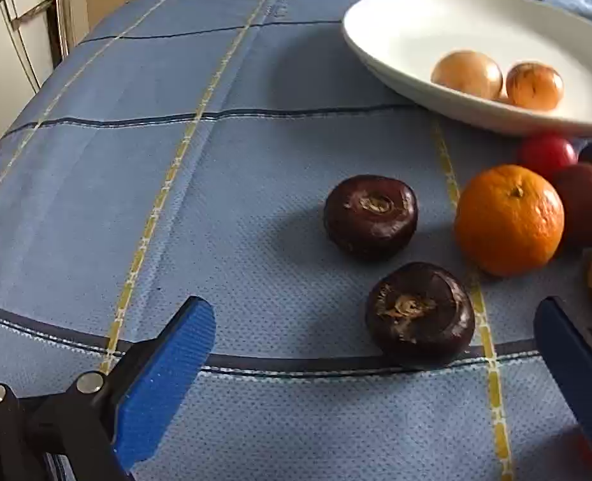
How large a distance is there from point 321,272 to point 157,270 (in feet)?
0.26

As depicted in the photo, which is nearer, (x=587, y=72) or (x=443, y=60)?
(x=443, y=60)

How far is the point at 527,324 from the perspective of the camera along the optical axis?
5.46 inches

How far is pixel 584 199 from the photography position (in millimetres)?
134

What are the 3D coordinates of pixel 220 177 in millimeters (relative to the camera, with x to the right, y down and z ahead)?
(-43, -34, 216)

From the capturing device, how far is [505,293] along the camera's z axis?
0.491 feet

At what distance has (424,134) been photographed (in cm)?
21.9

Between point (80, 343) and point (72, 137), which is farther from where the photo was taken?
point (72, 137)

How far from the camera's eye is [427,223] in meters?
0.18

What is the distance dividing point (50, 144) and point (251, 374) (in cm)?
23.9

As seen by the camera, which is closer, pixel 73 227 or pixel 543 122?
pixel 543 122

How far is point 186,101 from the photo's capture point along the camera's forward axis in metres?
0.27

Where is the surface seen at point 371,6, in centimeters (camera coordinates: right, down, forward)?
(5.8, -19.7, 28.5)

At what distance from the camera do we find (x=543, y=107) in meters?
0.19

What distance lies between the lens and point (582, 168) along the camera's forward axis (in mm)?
140

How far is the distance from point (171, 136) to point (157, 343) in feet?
0.61

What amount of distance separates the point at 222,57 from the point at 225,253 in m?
0.21

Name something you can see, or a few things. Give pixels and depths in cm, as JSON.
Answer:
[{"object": "white oval plate", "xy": [431, 27], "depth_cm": 30.2}, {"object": "blue checked tablecloth", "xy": [188, 167], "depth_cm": 22.4}]
